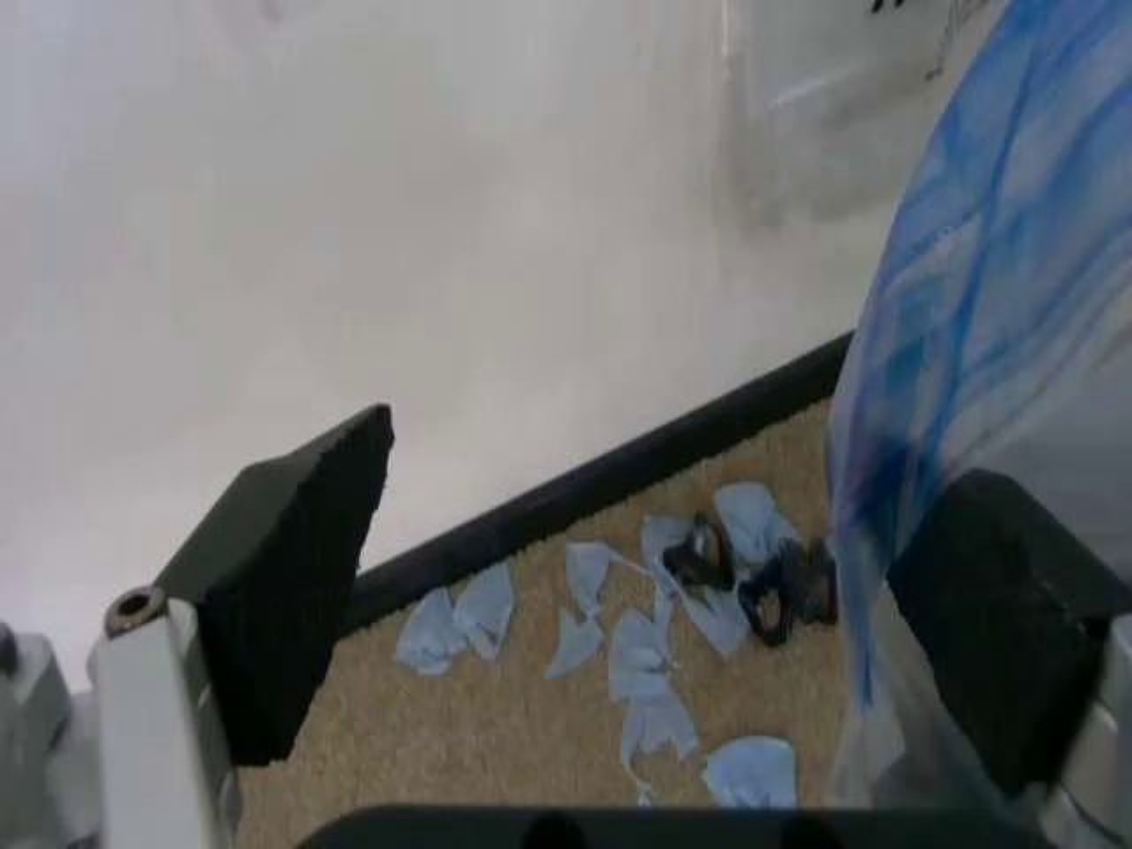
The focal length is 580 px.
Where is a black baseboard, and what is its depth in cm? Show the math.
Location: (543, 512)
Endpoints: (587, 464), (607, 505)
Size in pixels = √((607 - 587)² + (505 - 464)²) = 46 px
Actual size ≈ 3.9 cm
Depth = focal length × actual size / size in pixels = 580 × 3.9 / 46 = 49.2 cm
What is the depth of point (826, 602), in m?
0.436
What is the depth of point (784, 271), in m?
0.415
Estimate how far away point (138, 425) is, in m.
0.314
